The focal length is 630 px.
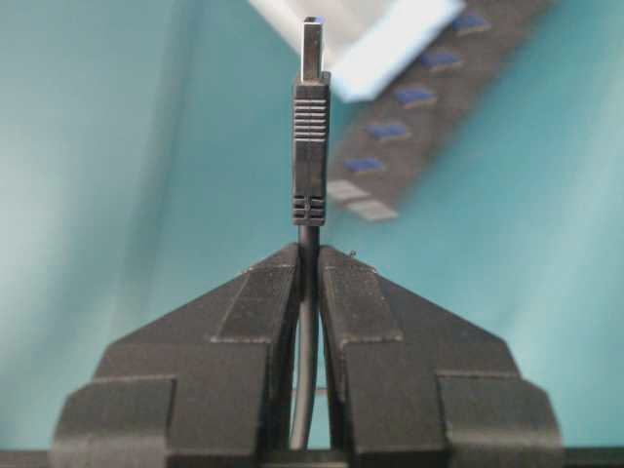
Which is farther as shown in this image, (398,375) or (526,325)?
(526,325)

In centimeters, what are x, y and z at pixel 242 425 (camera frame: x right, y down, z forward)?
(-0.8, 2.3, 8.0)

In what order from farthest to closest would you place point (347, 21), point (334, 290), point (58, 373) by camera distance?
point (58, 373)
point (347, 21)
point (334, 290)

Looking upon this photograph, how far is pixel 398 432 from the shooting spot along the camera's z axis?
0.079 meters

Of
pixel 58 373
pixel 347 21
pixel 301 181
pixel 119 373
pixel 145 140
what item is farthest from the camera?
pixel 58 373

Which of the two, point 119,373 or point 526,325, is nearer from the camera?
point 119,373

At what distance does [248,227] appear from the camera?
356 mm

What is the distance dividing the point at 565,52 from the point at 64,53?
0.839ft

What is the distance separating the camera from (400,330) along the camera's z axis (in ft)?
0.326

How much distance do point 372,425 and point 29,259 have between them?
1.029 feet

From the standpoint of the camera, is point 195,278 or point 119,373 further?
point 195,278

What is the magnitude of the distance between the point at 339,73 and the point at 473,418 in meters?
0.241

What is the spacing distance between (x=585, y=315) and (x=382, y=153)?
0.181m

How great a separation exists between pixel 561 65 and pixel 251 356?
306mm

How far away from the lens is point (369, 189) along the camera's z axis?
34.7cm

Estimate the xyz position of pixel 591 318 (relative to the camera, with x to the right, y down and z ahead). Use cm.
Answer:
(18.3, 4.8, 40.8)

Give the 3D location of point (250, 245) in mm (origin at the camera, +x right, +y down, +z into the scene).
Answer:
(-33, 1, 360)

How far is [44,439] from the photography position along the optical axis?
1.306ft

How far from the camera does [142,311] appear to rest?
37.0 centimetres

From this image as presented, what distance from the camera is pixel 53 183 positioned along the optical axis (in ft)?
1.094

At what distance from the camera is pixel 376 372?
0.291 feet

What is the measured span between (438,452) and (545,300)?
347 millimetres

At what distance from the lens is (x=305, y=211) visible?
0.481ft
